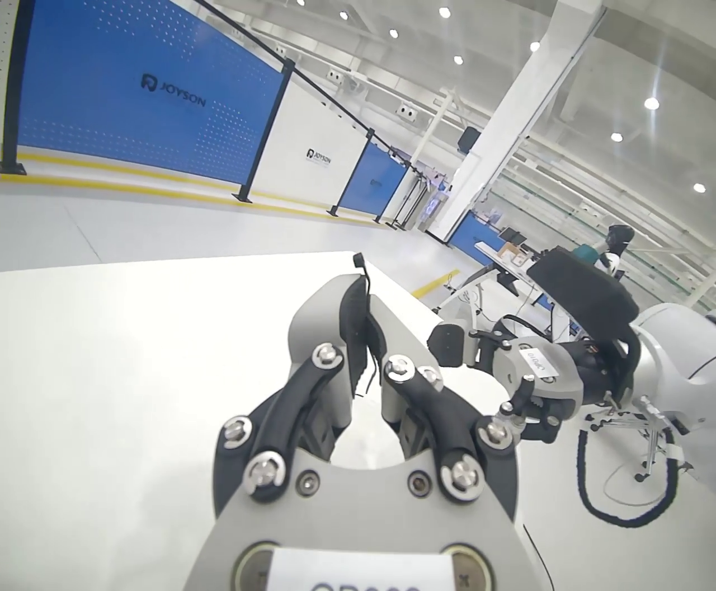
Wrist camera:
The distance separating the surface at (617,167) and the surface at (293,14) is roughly 22.4 ft.
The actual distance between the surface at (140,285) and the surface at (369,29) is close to 22.5 ft.
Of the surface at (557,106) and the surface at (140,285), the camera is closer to the surface at (140,285).
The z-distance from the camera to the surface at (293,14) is 15.9 ft.
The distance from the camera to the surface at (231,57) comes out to 5.3 ft.
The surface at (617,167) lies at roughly 15.1 ft from the camera.
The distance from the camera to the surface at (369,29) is 16.0 ft.
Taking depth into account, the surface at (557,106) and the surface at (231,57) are 18.2 ft apart.
